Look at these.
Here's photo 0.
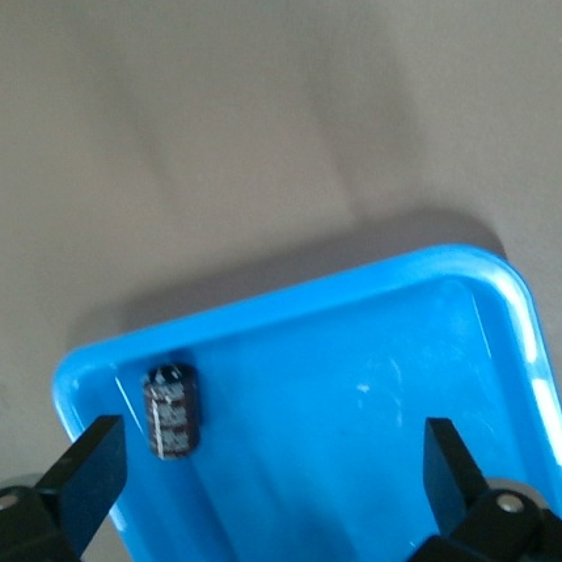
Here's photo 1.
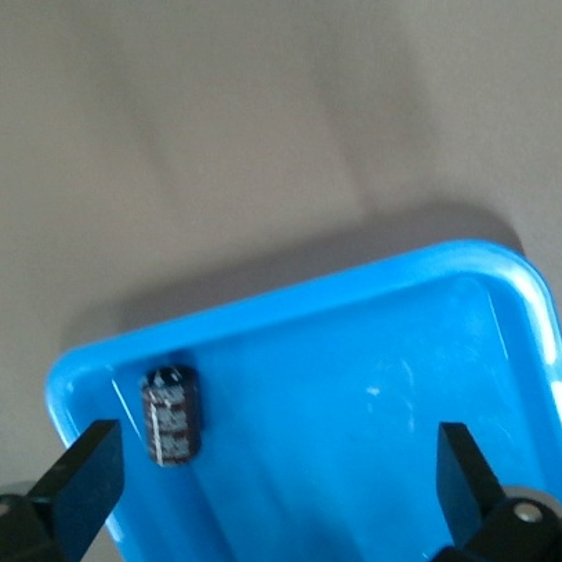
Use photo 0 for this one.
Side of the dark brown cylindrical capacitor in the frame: left.
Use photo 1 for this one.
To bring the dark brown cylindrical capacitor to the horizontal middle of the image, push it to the right.
